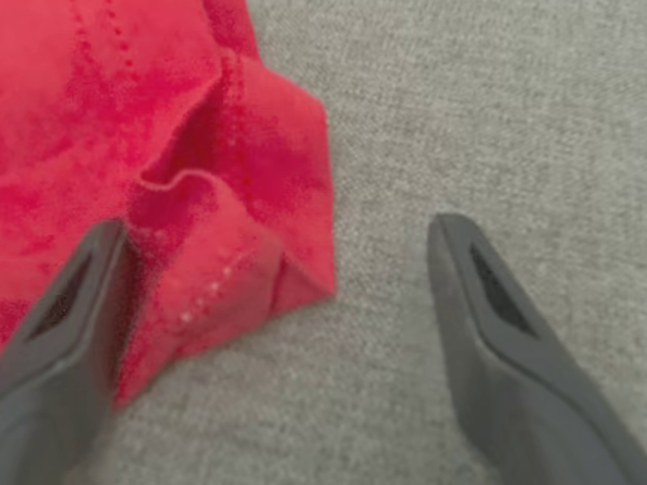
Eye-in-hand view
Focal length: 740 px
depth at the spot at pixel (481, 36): 0.139 metres
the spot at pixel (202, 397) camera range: 0.092 metres
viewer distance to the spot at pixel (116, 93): 0.108 metres
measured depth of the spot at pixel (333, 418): 0.089 metres
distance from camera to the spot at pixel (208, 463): 0.085 metres
